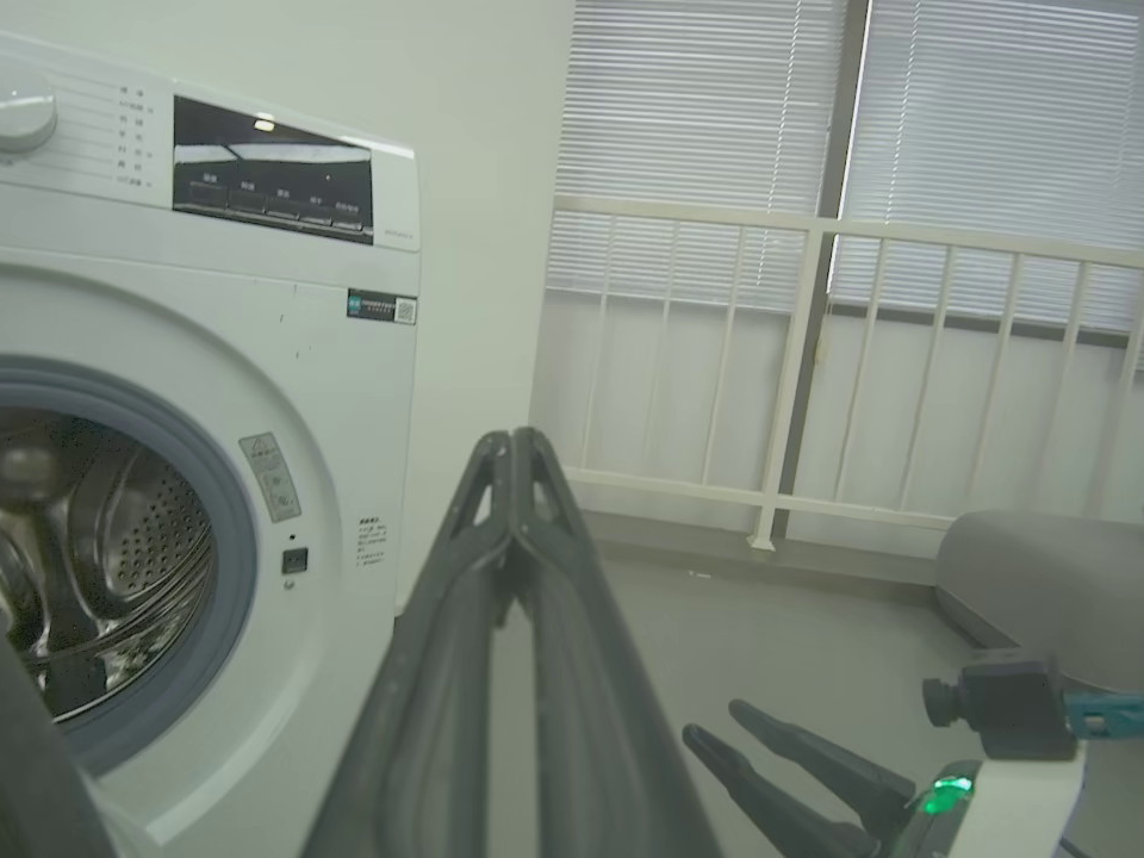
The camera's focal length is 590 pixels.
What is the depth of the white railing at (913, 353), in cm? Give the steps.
Actual size ≈ 82.6 cm
Edges: (897, 524), (925, 226)
Size in pixels = √((925 − 897)² + (524 − 226)²) = 299 px
Distance = focal length × actual size ÷ size in pixels = 590 × 82.6 ÷ 299 = 163.0 cm
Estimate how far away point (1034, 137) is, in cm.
148.3
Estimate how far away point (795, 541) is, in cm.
176.4
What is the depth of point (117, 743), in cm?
46.4
